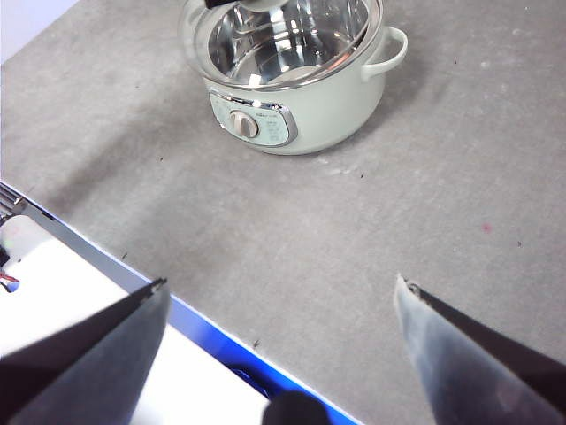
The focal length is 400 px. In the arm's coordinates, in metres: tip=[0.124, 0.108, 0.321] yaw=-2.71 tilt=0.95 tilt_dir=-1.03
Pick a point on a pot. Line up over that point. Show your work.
Pot: pixel (327, 116)
Where the gripper would land: (336, 406)
Error right in the picture ≈ 0.012 m (as if seen from straight overhead; perspective puts the point's pixel left of the landing spot)
Error up in the picture ≈ 0.302 m
Picture right, in the arm's axes = (cos(yaw), sin(yaw)) = (cos(-2.71), sin(-2.71)) = (-0.908, -0.418)
Picture up, in the arm's axes = (-sin(yaw), cos(yaw)) = (0.418, -0.908)
Move = error right × picture right + error up × picture up = 0.012 × (-0.908, -0.418) + 0.302 × (0.418, -0.908) = (0.115, -0.279) m
Target = tip + move = (0.124, 0.108) + (0.115, -0.279) = (0.239, -0.171) m
Length of the move = √(0.115² + (-0.279)²) = 0.302 m
Lined up before the move (within 0.02 m)? 0.302 ≥ 0.02, so no
